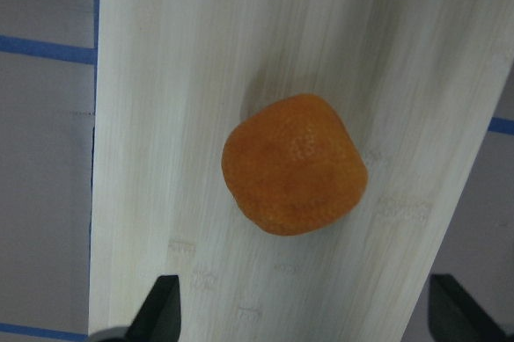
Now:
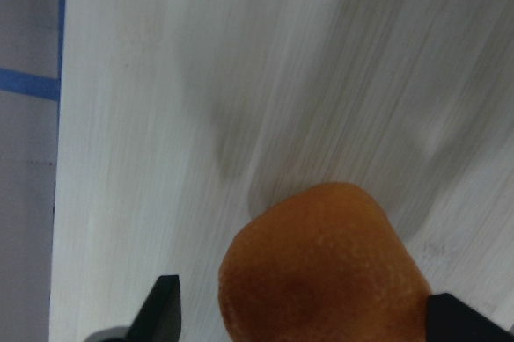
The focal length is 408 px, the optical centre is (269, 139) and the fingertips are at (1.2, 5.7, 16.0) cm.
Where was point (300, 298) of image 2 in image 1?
[272, 154]
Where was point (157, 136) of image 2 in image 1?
[164, 79]
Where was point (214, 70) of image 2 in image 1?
[198, 27]
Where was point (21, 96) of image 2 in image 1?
[68, 63]
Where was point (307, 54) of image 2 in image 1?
[258, 9]
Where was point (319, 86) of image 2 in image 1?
[269, 32]
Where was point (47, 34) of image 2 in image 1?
[86, 17]
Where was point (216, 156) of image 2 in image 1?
[206, 91]
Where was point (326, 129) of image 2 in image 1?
[279, 63]
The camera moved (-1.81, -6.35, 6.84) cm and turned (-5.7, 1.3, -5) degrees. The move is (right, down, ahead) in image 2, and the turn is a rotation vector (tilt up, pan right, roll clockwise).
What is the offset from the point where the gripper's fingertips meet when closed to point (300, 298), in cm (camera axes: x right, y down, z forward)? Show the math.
In image 1: (272, 154)
Lens distortion: small
With the camera's turn undone = (272, 154) rotated by (5.7, -1.3, 5) degrees = (263, 113)
Shift in y = 113 - 298 = -185 px
Pixels from centre = 113 - 139 = -26 px
Depth = (focal length * move down - pixels from centre * move ahead) / shift = (408 * (-6.35) - (-26) * 6.84) / (-185) = (-2590.8 - (-177.84)) / (-185) = -2412.96 / (-185) = 13.0 cm
Right of the camera = (x - centre x) * depth / focal length = (300 - 269) * 13.0 / 408 = 1.0 cm
Down from the camera = (y - centre y) * depth / focal length = (298 - 139) * 13.0 / 408 = 5.1 cm
Offset = (right, down, depth) - fingertips = (1.0, 5.1, 13.0) - (1.2, 5.7, 16.0) = (-0.2, -0.6, -3.0) cm
Between the fingers? maybe
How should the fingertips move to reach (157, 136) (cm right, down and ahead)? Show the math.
In image 1: (164, 79)
Lens distortion: small
With the camera's turn undone = (164, 79) rotated by (5.7, -1.3, 5) degrees = (159, 27)
Shift in y = 27 - 136 = -109 px
Pixels from centre = 27 - 139 = -112 px
Depth = (focal length * move down - pixels from centre * move ahead) / shift = (408 * (-6.35) - (-112) * 6.84) / (-109) = (-2590.8 - (-766.08)) / (-109) = -1824.72 / (-109) = 16.7 cm
Right of the camera = (x - centre x) * depth / focal length = (157 - 269) * 16.7 / 408 = -4.6 cm
Down from the camera = (y - centre y) * depth / focal length = (136 - 139) * 16.7 / 408 = -0.1 cm
Offset = (right, down, depth) - fingertips = (-4.6, -0.1, 16.7) - (1.2, 5.7, 16.0) = (-5.8, -5.8, 0.7) cm
Between the fingers? no
